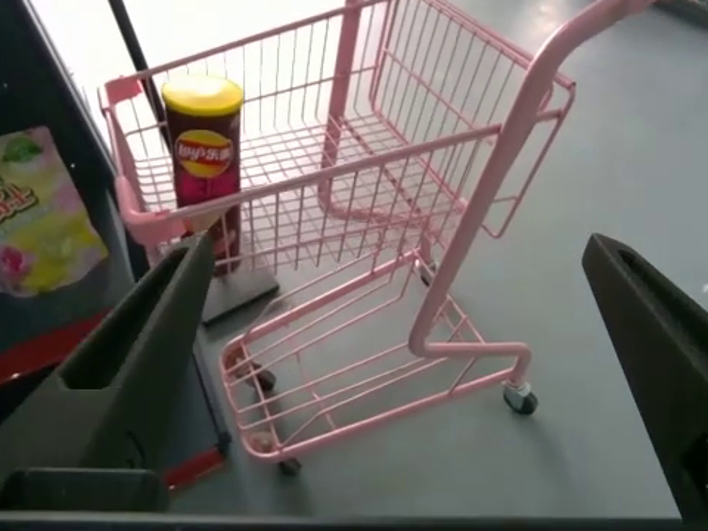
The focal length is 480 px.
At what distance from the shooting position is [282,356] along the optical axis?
1170mm

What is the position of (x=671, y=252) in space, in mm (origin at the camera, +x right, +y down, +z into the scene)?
(938, -37, 1409)

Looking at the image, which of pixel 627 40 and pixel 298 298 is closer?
pixel 298 298

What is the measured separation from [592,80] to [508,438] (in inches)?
66.86

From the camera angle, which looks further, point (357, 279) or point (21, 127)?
point (357, 279)

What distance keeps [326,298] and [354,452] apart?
349mm

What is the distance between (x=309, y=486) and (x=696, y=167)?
1656mm

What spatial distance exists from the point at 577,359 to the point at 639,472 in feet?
0.907

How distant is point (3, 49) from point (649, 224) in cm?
162.4

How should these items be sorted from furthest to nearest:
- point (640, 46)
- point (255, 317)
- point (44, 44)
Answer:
point (640, 46)
point (255, 317)
point (44, 44)

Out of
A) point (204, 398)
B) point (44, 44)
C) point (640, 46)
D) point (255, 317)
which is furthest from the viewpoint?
point (640, 46)

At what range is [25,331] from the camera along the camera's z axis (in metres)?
0.625

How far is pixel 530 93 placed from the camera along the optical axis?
45.6cm

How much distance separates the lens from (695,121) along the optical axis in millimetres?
1843

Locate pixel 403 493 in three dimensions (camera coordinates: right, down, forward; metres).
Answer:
(0.100, 0.462, 0.977)

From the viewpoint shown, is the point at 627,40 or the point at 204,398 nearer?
the point at 204,398

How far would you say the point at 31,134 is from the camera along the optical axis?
0.586 meters

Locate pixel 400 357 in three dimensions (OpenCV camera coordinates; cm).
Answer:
(11.2, 22.3, 116.9)

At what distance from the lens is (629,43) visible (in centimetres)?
228.3

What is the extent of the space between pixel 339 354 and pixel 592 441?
0.594 metres

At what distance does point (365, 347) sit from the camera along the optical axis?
3.941ft

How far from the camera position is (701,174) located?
163.8 centimetres

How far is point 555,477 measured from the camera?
99.4cm
